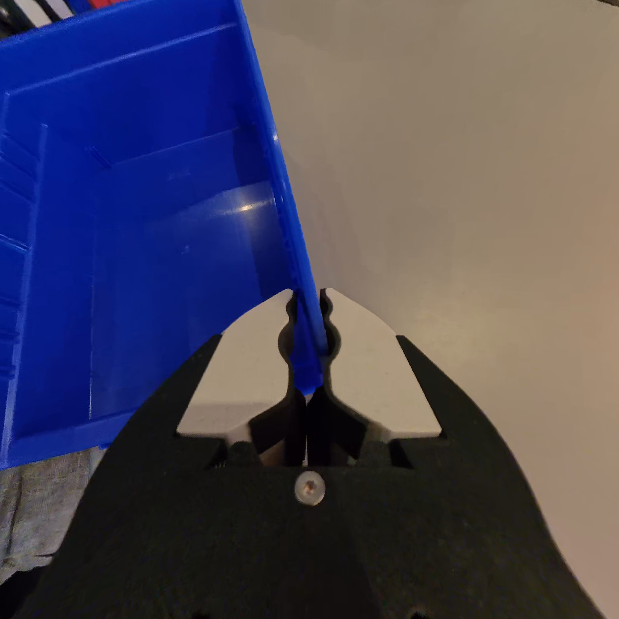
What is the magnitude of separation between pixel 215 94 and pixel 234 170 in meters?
0.065

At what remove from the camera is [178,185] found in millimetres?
261

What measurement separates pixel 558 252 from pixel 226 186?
0.290 meters

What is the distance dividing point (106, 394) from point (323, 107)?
0.341 m

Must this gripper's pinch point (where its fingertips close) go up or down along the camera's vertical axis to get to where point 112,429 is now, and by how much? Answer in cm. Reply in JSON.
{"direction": "down", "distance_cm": 7.9}

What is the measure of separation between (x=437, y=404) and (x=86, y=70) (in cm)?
33.6

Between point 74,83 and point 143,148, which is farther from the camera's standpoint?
point 143,148

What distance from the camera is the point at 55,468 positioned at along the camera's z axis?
32.1cm

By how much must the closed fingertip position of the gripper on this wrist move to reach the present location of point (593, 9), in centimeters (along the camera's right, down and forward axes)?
(29.3, -30.1, 12.3)

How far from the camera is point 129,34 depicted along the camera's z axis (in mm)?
197

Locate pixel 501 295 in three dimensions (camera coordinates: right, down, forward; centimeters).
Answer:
(14.6, -1.1, 19.8)

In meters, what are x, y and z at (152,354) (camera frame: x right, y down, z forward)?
(-0.131, 0.038, 0.216)

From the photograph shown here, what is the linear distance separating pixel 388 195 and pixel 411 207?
0.024m

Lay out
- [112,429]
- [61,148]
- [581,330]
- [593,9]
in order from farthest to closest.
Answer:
[593,9]
[61,148]
[581,330]
[112,429]

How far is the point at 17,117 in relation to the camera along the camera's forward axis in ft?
0.696

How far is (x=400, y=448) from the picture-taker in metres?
0.062

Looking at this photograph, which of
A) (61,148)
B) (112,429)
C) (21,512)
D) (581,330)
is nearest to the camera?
(112,429)

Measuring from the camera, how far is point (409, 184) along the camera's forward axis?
23.5 cm

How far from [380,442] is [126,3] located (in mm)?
314

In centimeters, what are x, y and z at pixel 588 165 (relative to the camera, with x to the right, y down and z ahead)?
(23.6, -12.2, 22.0)

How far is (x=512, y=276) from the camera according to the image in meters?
0.201

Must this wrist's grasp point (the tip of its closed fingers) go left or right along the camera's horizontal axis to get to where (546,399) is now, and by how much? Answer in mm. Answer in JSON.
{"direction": "right", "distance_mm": 160}

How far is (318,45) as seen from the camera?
0.303 m

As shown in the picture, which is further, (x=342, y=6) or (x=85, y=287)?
(x=342, y=6)

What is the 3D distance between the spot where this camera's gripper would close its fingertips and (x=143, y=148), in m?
0.268

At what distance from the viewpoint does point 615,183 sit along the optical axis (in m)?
0.212

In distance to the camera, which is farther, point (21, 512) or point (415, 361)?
point (21, 512)
